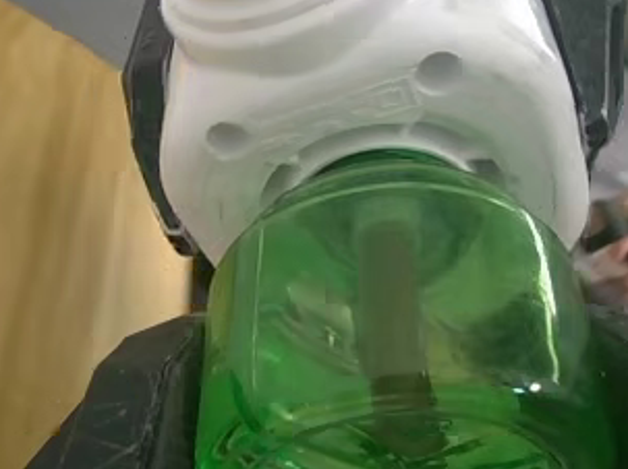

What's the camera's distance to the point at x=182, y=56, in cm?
approximately 9.8cm
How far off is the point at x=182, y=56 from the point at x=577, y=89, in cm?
approximately 5.0cm
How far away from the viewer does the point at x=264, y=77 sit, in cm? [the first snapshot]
approximately 9.2cm
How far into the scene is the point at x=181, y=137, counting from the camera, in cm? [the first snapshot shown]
approximately 10.0cm
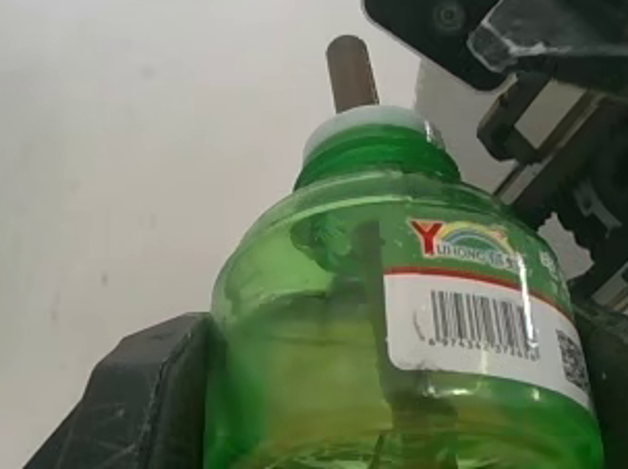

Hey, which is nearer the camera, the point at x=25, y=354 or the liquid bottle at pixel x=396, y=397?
the liquid bottle at pixel x=396, y=397
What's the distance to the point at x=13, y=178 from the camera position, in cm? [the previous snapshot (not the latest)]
approximately 46.4cm
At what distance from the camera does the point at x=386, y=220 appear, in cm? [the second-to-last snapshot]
approximately 8.5cm
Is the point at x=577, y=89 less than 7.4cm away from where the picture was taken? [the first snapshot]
no
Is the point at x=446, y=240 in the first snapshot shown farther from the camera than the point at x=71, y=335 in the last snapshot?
no
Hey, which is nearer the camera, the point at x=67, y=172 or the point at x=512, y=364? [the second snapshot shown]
the point at x=512, y=364
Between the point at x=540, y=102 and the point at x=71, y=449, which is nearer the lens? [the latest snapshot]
the point at x=71, y=449
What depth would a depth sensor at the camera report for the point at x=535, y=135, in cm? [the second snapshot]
approximately 15.5cm
